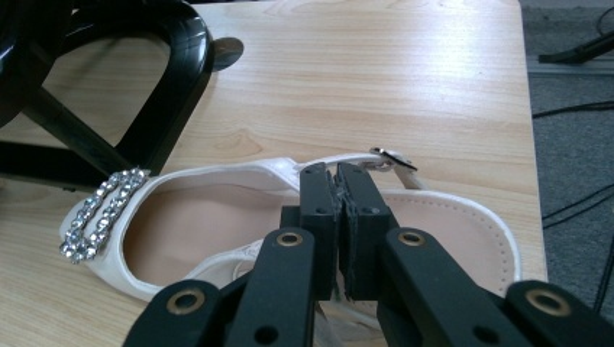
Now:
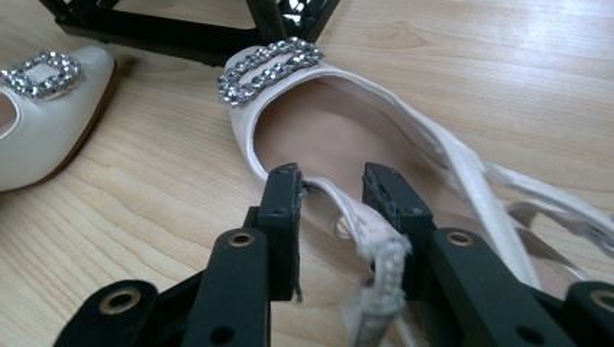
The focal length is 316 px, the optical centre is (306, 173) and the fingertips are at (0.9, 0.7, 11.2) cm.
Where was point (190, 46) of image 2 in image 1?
[46, 176]
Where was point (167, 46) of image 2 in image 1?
[22, 176]
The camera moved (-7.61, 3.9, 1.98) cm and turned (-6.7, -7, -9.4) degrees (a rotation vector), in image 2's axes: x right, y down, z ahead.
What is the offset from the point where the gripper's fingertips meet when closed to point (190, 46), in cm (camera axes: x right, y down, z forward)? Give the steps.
Match in image 1: (46, 176)
Lens distortion: small
With the camera's turn undone = (46, 176) rotated by (6.7, 7, 9.4) degrees = (108, 104)
Parallax in x = 108 - 190 = -82 px
Pixels from centre = 108 - 306 = -198 px
Depth = (focal length × move right - pixels from centre × move ahead) / parallax = (316 × (-7.61) - (-198) × 1.98) / (-82) = (-2404.76 - (-392.04)) / (-82) = -2012.72 / (-82) = 24.5 cm
Right of the camera = (x - centre x) × depth / focal length = (190 - 306) × 24.5 / 316 = -9.0 cm
Down from the camera = (y - centre y) × depth / focal length = (46 - 173) × 24.5 / 316 = -9.8 cm
Offset = (right, down, depth) - fingertips = (-9.0, -9.8, 24.5) - (0.9, 0.7, 11.2) = (-9.9, -10.5, 13.3) cm
Would the fingertips close on that exact spot? no
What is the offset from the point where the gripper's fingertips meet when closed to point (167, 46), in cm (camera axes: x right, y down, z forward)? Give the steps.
Match in image 1: (22, 176)
Lens distortion: small
With the camera's turn undone = (22, 176) rotated by (6.7, 7, 9.4) degrees = (88, 101)
Parallax in x = 88 - 167 = -79 px
Pixels from centre = 88 - 306 = -218 px
Depth = (focal length × move right - pixels from centre × move ahead) / parallax = (316 × (-7.61) - (-218) × 1.98) / (-79) = (-2404.76 - (-431.64)) / (-79) = -1973.12 / (-79) = 25.0 cm
Right of the camera = (x - centre x) × depth / focal length = (167 - 306) × 25.0 / 316 = -11.0 cm
Down from the camera = (y - centre y) × depth / focal length = (46 - 173) × 25.0 / 316 = -10.0 cm
Offset = (right, down, depth) - fingertips = (-11.0, -10.0, 25.0) - (0.9, 0.7, 11.2) = (-11.9, -10.7, 13.8) cm
Would the fingertips close on that exact spot? no
